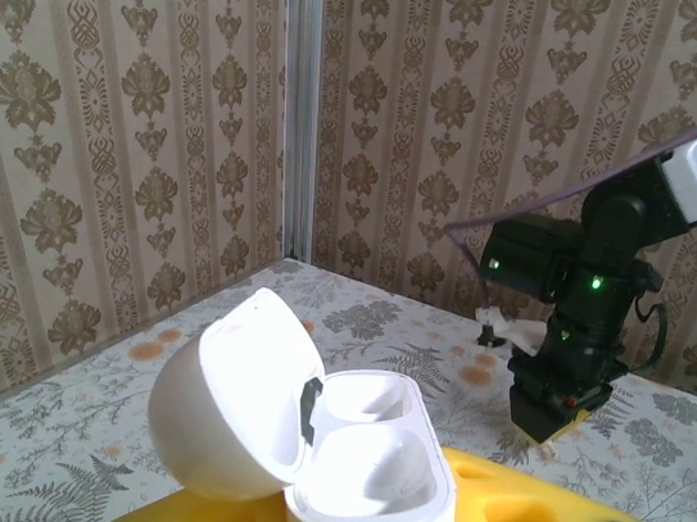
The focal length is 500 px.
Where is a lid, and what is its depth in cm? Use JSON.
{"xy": [230, 432], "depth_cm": 5.1}
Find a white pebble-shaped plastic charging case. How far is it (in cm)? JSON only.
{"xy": [367, 486], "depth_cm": 6.7}
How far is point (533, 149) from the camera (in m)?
0.68
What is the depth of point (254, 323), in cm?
7.9
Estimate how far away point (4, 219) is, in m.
0.51
